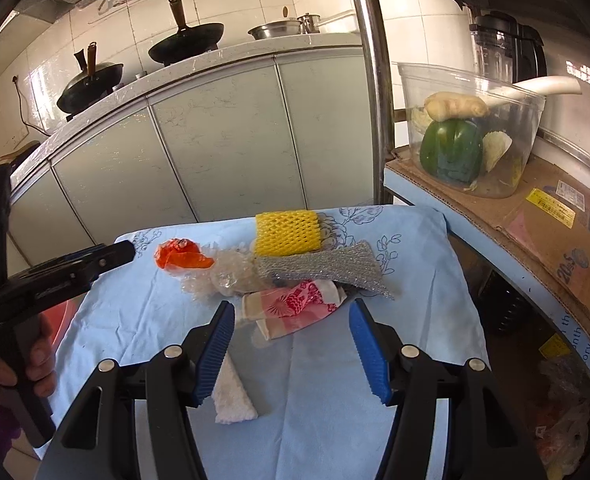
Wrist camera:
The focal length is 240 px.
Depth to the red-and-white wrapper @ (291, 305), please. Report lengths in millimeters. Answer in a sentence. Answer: The range from the camera to the red-and-white wrapper @ (291, 305) is 205 millimeters.
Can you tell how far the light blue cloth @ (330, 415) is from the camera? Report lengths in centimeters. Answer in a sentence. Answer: In this image, the depth of the light blue cloth @ (330, 415) is roughly 15 centimeters.
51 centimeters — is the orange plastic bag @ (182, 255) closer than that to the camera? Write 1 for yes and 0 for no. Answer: 1
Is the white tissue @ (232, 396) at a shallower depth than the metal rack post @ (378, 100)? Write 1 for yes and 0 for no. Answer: 1
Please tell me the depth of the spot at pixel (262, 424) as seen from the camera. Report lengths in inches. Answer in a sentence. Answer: The spot at pixel (262, 424) is at a depth of 6 inches.
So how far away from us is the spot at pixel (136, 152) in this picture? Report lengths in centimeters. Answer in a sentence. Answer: The spot at pixel (136, 152) has a depth from the camera of 58 centimeters.
